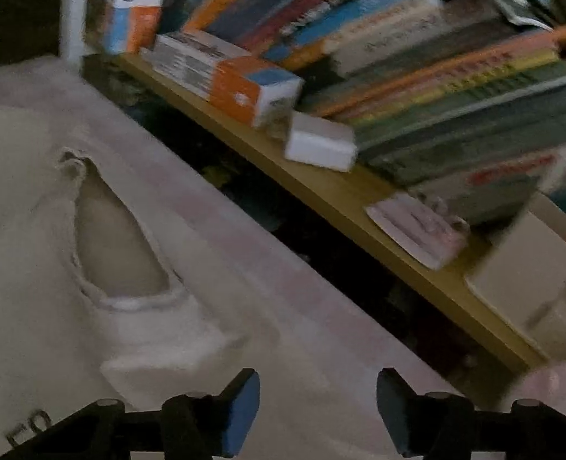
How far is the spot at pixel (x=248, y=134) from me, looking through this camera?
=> Around 32.4 cm.
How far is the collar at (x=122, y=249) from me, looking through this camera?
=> Around 25.4 cm.
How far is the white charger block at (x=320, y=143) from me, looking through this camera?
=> Around 29.7 cm.
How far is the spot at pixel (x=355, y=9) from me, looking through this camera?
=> Around 27.9 cm.
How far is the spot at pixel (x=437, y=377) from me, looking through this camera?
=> Around 24.3 cm.
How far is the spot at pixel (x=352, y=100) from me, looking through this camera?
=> Around 31.9 cm.
